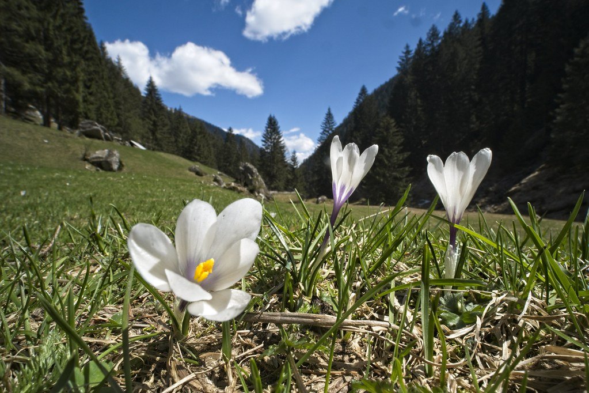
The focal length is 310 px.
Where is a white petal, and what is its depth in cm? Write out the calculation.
Position in the image: (193, 235)
Edge pixels: (185, 276), (200, 200)
Span in pixels = √((200 − 185)² + (276 − 200)²) = 77 px
Actual span ≈ 3.5 cm
Depth = focal length × actual span / span in pixels = 310 × 3.5 / 77 = 14.1 cm
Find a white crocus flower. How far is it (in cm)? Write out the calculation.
Position in the image: (201, 256)
Edge pixels: (139, 272), (255, 243)
Span in pixels = √((255 − 139)² + (272 − 243)²) = 120 px
Actual span ≈ 5.4 cm
Depth = focal length × actual span / span in pixels = 310 × 5.4 / 120 = 13.9 cm
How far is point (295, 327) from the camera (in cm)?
15.2
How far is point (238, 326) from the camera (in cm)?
15.4
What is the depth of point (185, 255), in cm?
14.2
